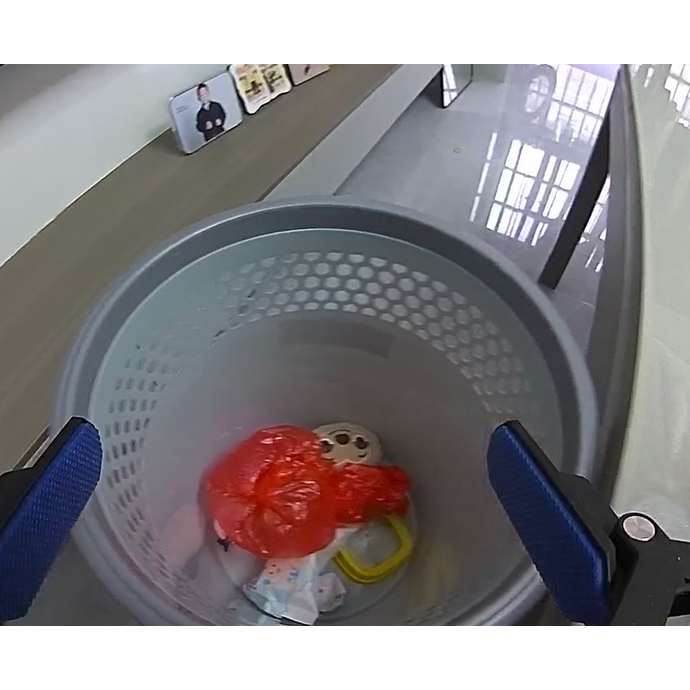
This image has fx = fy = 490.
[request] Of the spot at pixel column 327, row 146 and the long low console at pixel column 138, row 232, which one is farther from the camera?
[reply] spot at pixel column 327, row 146
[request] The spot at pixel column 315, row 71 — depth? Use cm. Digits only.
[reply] 108.7
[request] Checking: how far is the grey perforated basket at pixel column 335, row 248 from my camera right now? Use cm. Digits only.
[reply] 31.1
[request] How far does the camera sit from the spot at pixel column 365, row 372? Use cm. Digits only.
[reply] 39.6
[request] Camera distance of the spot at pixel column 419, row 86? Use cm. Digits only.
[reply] 144.5
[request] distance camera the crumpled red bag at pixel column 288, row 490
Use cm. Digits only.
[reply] 33.5
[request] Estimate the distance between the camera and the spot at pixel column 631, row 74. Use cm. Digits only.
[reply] 45.0
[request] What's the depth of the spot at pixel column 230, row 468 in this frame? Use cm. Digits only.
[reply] 35.5
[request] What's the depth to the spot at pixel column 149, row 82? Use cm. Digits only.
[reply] 79.3
